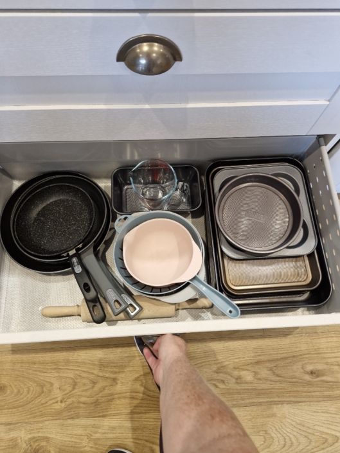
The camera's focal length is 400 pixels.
The wooden rolling pin seen at (145, 313) is approximately 59 mm in width.
At its longest, the grey pan handle seen at (105, 283) measures roughly 171 mm.
Taking the frying pan handle seen at (87, 288) and the wooden rolling pin seen at (145, 313) at their real sizes, the bigger is the wooden rolling pin.
The estimated width of the frying pan handle seen at (87, 288) is 32 mm.
